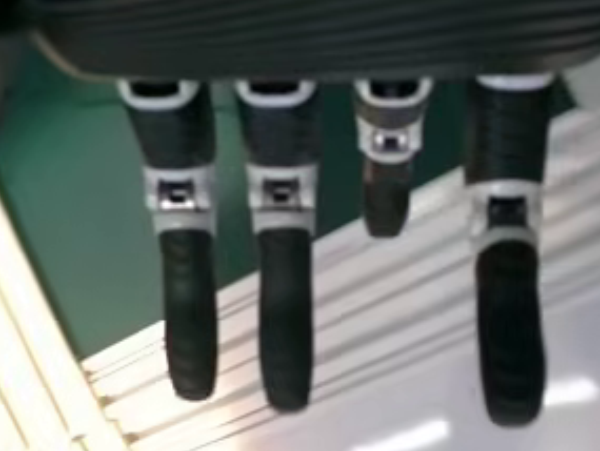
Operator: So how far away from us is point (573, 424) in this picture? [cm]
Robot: 57.4 centimetres.
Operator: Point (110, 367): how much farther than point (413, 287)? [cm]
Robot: 11.2 centimetres.
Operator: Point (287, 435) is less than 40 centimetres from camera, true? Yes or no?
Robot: No.
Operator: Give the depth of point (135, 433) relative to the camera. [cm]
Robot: 71.8 centimetres.
